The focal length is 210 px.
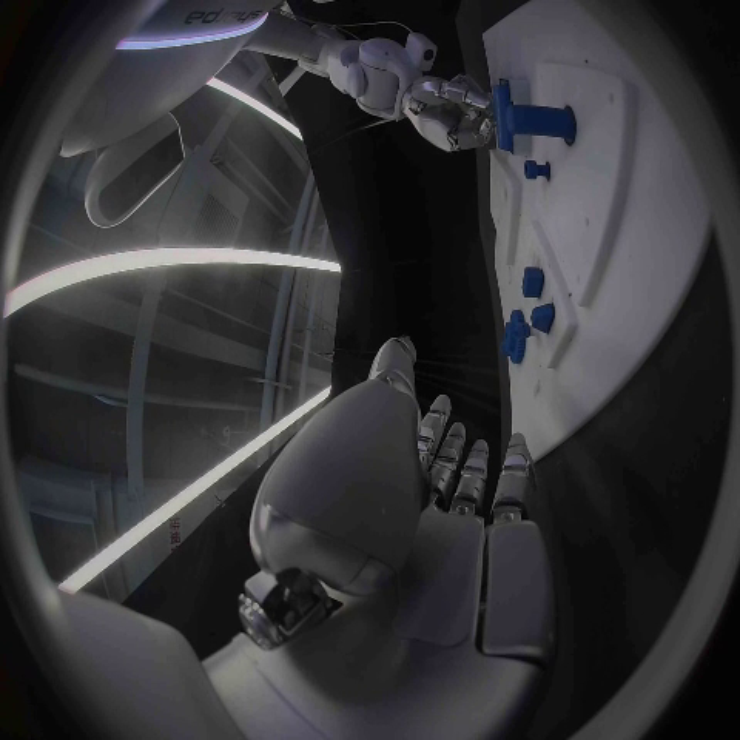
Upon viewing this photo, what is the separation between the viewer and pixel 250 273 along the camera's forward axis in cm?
224.9

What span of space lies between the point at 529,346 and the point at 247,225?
2.95 metres

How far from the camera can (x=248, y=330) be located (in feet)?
7.76

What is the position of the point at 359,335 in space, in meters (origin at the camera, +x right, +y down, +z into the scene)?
(-0.113, -0.266, 1.867)

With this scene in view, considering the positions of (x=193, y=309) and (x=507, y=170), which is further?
(x=193, y=309)

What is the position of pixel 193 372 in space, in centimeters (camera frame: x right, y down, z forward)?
(-197.0, 0.3, 179.1)

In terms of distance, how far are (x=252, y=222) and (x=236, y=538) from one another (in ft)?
8.93

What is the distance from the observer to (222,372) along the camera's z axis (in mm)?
2127

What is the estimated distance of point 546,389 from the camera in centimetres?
15.6

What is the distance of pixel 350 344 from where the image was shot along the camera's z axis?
1926 millimetres

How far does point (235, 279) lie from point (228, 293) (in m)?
0.16

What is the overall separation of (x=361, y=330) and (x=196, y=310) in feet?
5.93

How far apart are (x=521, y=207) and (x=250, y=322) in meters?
2.81

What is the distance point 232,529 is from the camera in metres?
0.76

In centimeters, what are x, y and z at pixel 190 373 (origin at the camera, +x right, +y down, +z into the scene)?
(-198.8, 1.7, 175.9)

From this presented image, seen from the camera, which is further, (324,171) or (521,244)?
(324,171)

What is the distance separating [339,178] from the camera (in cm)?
126.4

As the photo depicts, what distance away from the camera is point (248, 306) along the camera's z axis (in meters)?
2.31

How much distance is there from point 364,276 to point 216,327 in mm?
1754

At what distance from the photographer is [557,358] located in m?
0.13

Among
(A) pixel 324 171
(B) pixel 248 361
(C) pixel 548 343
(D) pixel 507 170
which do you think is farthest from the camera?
(B) pixel 248 361

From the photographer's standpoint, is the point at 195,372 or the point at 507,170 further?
the point at 195,372

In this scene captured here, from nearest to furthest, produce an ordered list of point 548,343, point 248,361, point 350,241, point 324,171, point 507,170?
1. point 548,343
2. point 507,170
3. point 324,171
4. point 350,241
5. point 248,361
